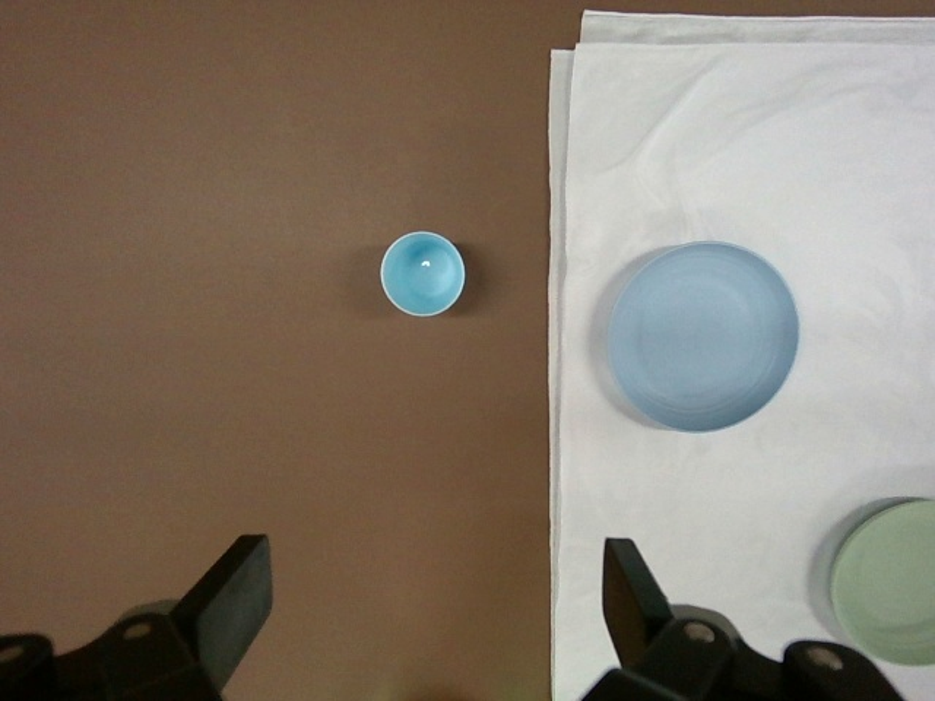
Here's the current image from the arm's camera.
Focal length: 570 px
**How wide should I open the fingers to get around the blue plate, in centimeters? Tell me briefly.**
Approximately 19.9 cm.

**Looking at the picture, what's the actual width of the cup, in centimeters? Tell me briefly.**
8.2 cm

